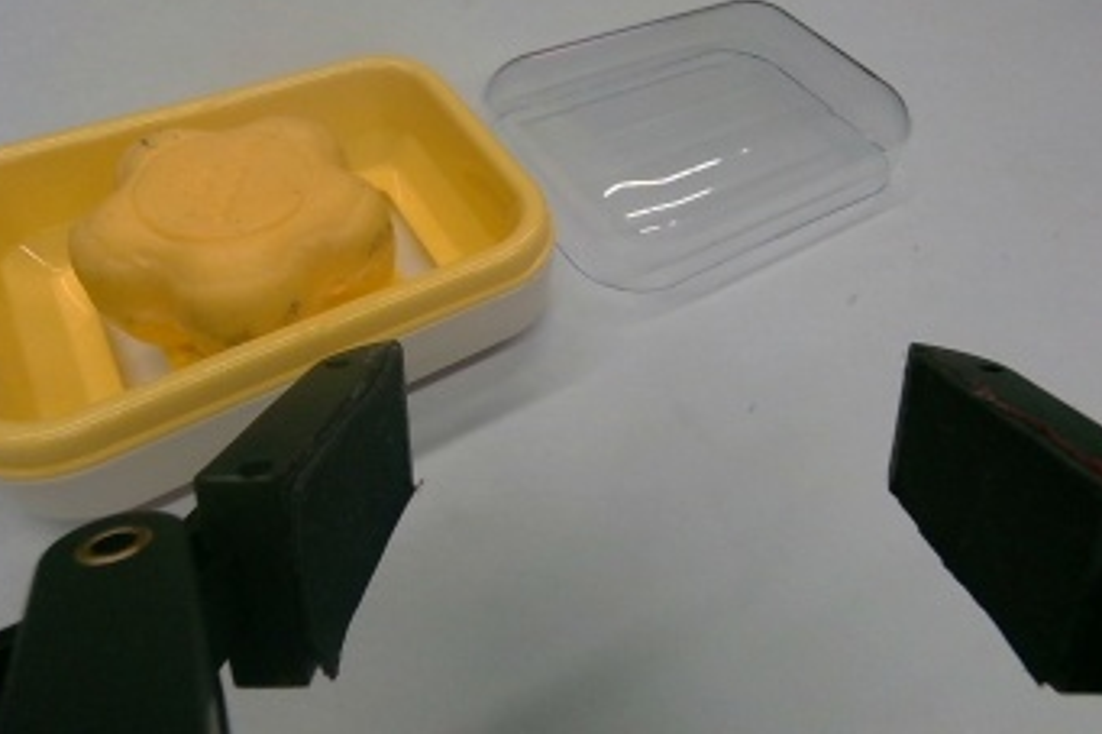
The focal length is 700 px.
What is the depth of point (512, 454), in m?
0.17
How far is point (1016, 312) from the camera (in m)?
0.21
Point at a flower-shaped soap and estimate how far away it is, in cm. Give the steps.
Position in the image: (234, 240)
Endpoints: (83, 282), (357, 176)
Size in pixels = √((357 - 83)² + (282 - 176)²) = 294 px
Actual size ≈ 5.9 cm
Distance from the camera = focal length · actual size / size in pixels = 700 · 5.9 / 294 = 14.0 cm
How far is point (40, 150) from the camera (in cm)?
16.5
